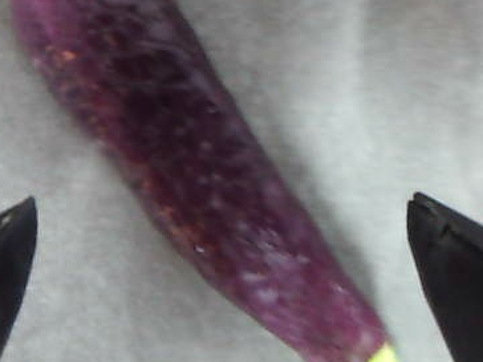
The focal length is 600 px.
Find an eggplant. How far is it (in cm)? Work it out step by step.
Pixel: (118, 56)
Opposite edges: (146, 210), (254, 138)
Size in pixels = sqrt((254 - 146)^2 + (210 - 138)^2) = 130 px
Actual size: about 3.6 cm
Depth = focal length * actual size / size in pixels = 600 * 3.6 / 130 = 16.6 cm
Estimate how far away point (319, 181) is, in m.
0.200
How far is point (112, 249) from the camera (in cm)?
19.2
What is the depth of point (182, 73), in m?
0.158
